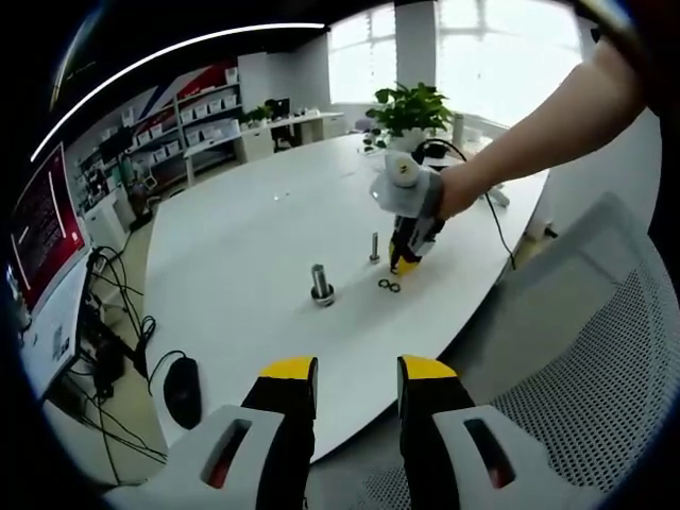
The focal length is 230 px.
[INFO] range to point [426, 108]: 82 centimetres.
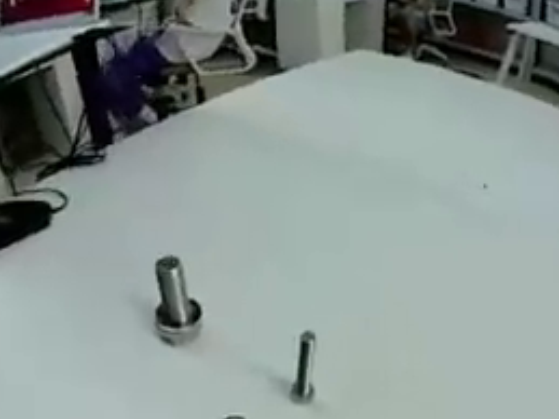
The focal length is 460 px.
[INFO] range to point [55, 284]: 39 centimetres.
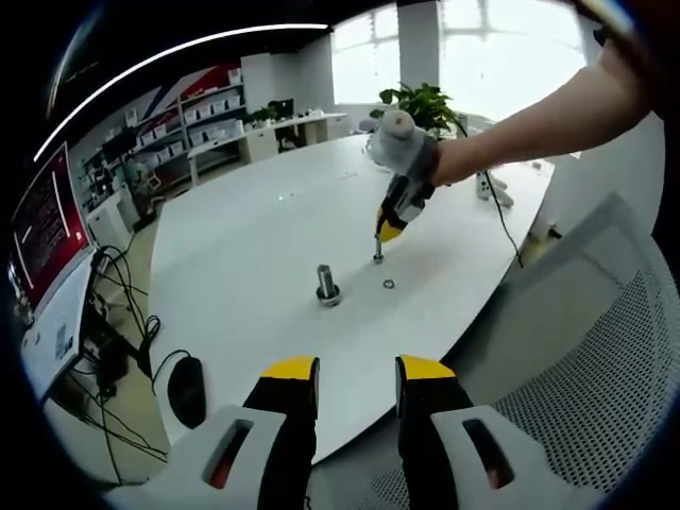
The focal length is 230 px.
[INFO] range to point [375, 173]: 77 centimetres.
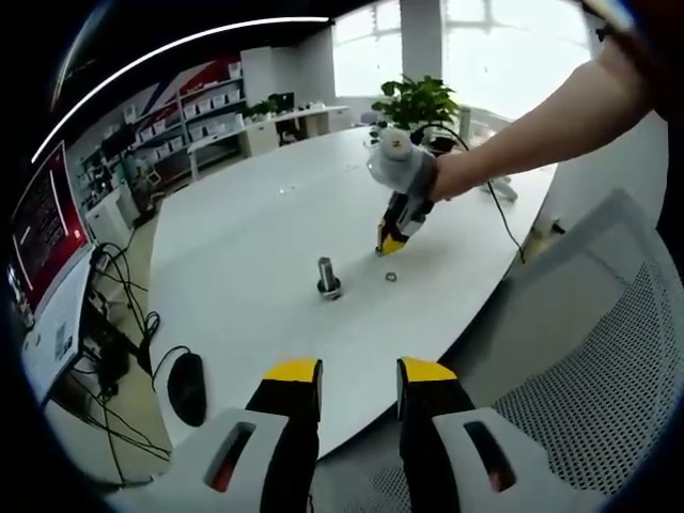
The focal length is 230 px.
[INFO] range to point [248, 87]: 370 centimetres.
